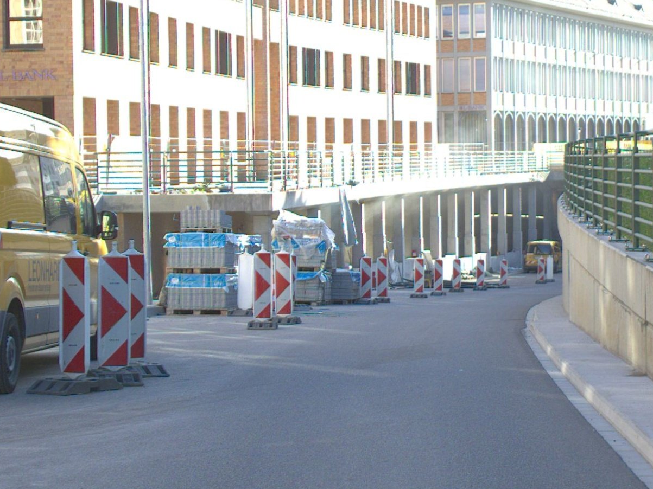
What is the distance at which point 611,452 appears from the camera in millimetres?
11937

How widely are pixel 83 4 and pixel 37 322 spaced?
5125 centimetres

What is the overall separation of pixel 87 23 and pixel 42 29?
671 centimetres

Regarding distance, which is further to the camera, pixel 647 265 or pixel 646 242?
pixel 646 242

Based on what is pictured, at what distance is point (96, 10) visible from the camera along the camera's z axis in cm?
6699

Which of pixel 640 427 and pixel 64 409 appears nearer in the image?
pixel 640 427

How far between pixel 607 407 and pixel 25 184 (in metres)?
5.45

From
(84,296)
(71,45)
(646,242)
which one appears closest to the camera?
(84,296)

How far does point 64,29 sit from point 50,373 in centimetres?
4976

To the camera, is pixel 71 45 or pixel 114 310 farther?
pixel 71 45

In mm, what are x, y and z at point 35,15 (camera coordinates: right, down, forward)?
(-10497, -8203, 67090)

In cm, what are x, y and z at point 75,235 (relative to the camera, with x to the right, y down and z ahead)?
(-238, -9, 1770)

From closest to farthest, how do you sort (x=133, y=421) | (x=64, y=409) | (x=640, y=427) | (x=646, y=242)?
(x=640, y=427) < (x=133, y=421) < (x=64, y=409) < (x=646, y=242)

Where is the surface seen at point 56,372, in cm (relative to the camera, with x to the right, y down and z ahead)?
(-266, 125, 1832)

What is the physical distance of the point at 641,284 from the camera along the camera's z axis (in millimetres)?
18160

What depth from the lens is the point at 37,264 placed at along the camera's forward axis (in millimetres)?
16191

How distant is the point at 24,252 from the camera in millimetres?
15472

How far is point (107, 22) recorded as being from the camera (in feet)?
227

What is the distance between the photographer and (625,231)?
903 inches

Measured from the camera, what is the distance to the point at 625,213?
22.8 m

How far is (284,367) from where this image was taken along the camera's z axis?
19.2 meters

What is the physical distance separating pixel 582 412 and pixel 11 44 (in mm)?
54876

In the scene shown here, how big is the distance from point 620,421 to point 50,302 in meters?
5.38
